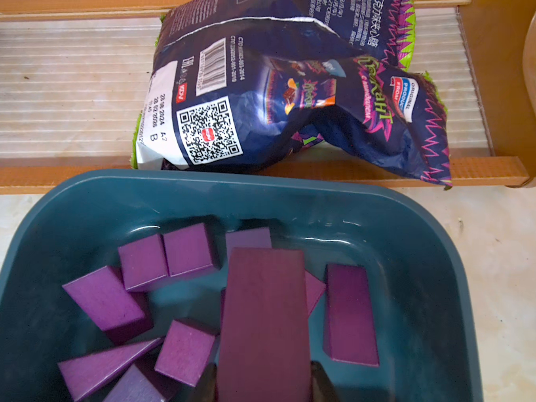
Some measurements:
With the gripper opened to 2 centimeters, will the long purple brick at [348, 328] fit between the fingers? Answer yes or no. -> no
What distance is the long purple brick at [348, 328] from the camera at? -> 17.3 centimeters
